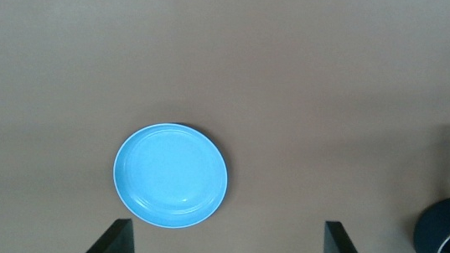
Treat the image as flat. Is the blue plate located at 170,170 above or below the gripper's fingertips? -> Above
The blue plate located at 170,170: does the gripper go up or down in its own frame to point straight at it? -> Down
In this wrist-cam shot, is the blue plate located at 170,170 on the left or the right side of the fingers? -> left
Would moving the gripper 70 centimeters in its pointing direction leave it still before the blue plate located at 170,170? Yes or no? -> No
